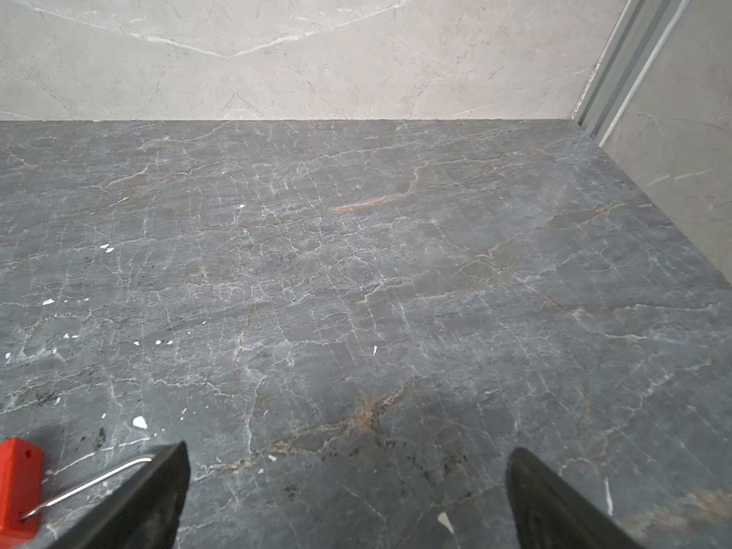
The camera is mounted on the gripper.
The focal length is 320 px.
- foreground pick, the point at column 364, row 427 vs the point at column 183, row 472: The point at column 183, row 472.
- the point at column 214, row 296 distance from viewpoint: 224 mm.
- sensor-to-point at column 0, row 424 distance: 163 mm.
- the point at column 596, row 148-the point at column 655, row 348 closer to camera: The point at column 655, row 348.
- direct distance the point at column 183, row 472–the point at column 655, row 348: 266 mm.
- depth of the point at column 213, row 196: 295 mm.
